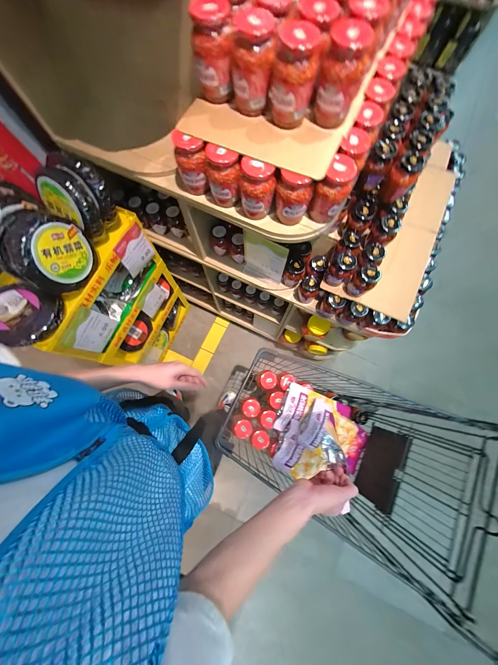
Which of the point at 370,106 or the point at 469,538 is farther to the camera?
the point at 469,538

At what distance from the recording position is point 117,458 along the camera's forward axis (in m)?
0.297

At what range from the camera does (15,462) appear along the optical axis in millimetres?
213

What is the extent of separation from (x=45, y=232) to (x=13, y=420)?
58.2 centimetres

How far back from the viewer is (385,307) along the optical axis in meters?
0.983

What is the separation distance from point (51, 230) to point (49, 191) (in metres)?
0.171

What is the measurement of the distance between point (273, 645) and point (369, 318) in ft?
5.913

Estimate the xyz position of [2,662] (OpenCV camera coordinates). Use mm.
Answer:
(-138, 185, 123)

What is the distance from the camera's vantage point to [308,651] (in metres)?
1.195

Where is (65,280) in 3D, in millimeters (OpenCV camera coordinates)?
(-542, -153, 662)

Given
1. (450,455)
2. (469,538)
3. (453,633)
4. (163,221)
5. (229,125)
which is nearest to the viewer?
(229,125)

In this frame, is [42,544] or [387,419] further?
[387,419]

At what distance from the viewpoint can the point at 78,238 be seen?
681mm

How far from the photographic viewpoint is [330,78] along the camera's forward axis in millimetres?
390

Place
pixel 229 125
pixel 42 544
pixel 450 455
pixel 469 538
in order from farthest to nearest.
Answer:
pixel 450 455, pixel 469 538, pixel 229 125, pixel 42 544

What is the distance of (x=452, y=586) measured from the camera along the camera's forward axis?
554 mm

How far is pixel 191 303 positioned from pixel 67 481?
141.9 centimetres

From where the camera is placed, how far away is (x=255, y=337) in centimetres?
154.6

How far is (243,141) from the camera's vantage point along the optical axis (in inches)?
18.60

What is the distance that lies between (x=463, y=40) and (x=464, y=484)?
2.384 metres

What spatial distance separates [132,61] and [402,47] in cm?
66.5

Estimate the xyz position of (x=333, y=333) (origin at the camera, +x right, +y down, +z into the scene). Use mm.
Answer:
(420, 4, 1127)

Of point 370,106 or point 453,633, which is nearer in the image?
point 370,106
